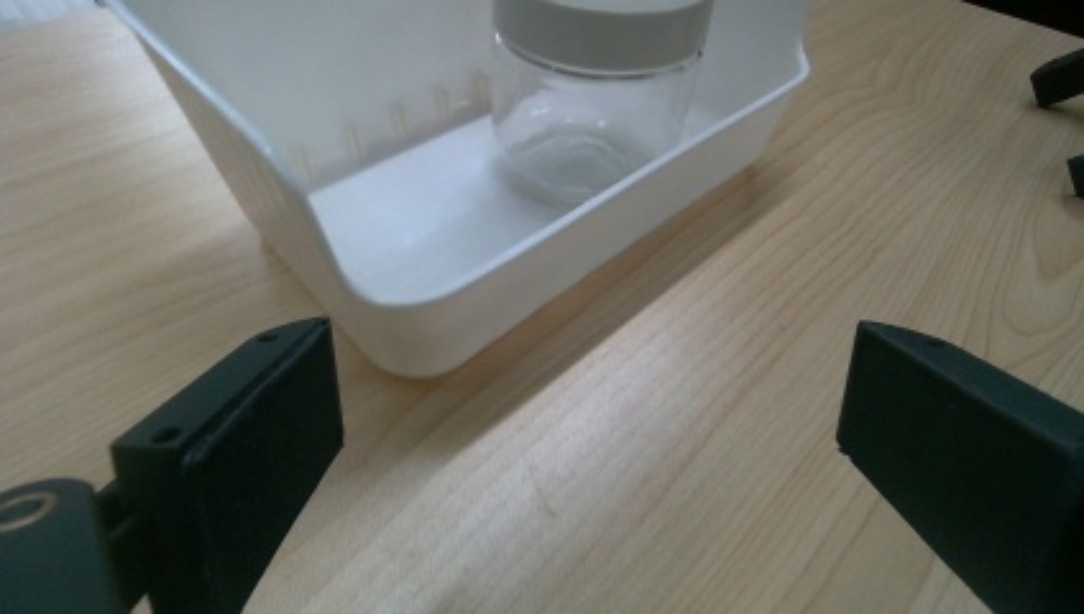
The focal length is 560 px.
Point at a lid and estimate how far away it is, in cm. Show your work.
Pixel: (589, 34)
Edge pixels: (502, 35), (704, 35)
Span in the image = 704 − 502 = 202 px
Actual span ≈ 6.8 cm
Depth = focal length × actual span ÷ span in the image = 560 × 6.8 ÷ 202 = 18.9 cm
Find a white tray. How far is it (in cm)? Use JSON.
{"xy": [328, 90], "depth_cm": 23.3}
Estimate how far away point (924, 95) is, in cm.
33.2
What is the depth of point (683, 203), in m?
0.231
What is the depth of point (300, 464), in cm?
7.9
